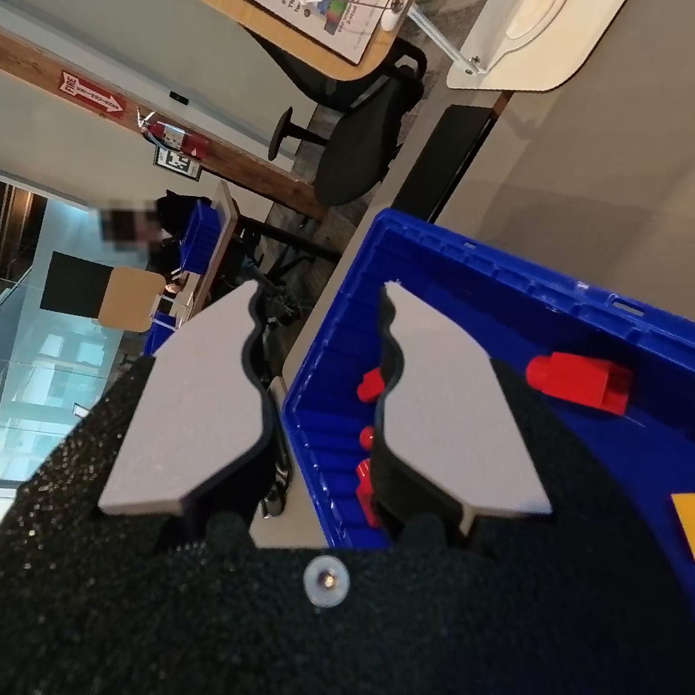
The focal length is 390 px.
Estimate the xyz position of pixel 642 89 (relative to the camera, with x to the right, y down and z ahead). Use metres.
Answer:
(0.237, -0.211, 0.311)

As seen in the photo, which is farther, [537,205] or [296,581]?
[537,205]

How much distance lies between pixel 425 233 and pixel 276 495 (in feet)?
1.529

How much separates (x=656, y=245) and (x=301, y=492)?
1.646 feet

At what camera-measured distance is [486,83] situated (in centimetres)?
45.7

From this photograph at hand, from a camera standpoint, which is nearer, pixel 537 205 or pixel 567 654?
pixel 567 654

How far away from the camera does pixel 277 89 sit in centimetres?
323.2

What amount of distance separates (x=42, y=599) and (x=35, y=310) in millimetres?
4773

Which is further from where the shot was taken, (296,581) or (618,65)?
(618,65)

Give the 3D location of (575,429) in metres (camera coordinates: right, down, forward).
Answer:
(0.164, 0.057, 0.300)

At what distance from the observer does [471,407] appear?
8.4 centimetres

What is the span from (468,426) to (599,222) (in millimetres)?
320

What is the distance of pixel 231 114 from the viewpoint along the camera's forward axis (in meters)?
3.215

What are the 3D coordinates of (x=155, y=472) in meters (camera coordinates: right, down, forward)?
(-0.034, 0.021, 0.067)

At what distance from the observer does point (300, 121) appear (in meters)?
3.447

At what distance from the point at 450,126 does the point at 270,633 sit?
581 millimetres

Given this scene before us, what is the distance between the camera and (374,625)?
4.9cm

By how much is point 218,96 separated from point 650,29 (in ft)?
12.052

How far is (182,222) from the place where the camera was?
2.139 metres

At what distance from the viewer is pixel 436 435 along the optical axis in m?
0.077

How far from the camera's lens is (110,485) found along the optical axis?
0.064 meters
